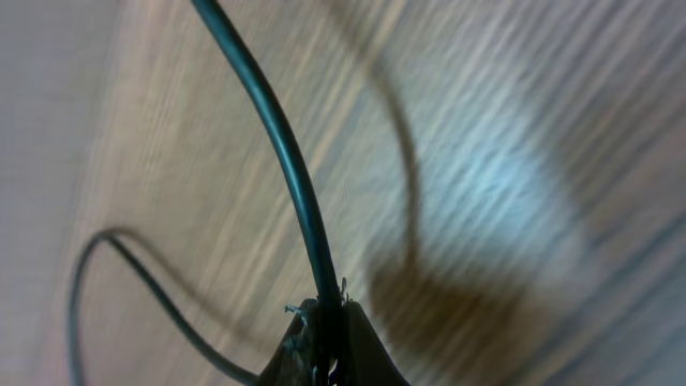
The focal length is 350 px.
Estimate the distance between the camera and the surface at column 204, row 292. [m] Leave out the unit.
0.17

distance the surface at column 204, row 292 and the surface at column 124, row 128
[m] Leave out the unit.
0.11

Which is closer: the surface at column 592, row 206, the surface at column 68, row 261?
surface at column 592, row 206

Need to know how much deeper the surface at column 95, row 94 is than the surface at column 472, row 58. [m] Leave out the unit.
0.11

